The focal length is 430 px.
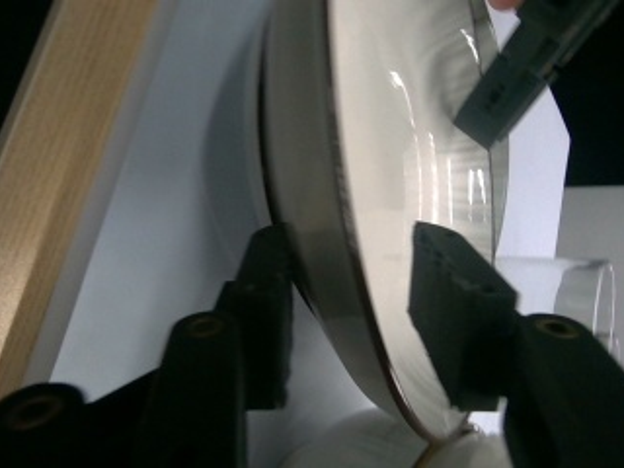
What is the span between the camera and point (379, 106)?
0.197 metres

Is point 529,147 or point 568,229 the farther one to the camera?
point 568,229

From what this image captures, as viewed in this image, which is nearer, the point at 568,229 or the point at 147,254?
the point at 147,254

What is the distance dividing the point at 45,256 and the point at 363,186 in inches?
5.00

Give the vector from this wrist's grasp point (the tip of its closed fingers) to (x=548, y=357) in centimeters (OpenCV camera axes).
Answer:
(2.6, 1.2, -4.9)

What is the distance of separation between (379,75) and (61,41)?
128 millimetres

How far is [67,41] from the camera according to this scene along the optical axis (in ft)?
0.394

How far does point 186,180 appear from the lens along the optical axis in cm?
13.9

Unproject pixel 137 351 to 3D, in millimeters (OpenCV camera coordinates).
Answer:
(-53, 36, 129)

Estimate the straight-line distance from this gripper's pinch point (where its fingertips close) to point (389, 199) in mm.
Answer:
101

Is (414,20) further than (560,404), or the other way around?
(414,20)

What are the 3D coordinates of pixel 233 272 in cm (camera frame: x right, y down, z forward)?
(-2.9, 1.4, 15.4)

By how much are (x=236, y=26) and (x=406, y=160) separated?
104mm

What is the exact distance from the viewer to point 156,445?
4.9cm

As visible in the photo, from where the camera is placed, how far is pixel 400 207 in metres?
0.212

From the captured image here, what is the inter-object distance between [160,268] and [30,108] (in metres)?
0.057

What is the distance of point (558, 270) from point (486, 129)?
136mm

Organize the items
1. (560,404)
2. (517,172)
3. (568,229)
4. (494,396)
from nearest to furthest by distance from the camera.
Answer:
1. (560,404)
2. (494,396)
3. (517,172)
4. (568,229)

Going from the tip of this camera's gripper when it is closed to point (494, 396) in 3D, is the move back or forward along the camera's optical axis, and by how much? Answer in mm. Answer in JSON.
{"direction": "back", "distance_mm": 34}

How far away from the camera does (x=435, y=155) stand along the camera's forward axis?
0.223 m

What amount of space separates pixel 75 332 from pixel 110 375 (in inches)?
0.67

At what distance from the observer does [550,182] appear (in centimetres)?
46.4

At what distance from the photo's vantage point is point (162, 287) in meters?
0.134

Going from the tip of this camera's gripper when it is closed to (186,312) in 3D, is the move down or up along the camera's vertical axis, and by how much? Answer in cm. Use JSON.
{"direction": "down", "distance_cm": 2.0}

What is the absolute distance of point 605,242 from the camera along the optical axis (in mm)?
1405

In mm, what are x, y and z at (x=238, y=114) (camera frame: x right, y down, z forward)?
(-26, -43, 153)

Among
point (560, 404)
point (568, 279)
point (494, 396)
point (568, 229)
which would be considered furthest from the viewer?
point (568, 229)
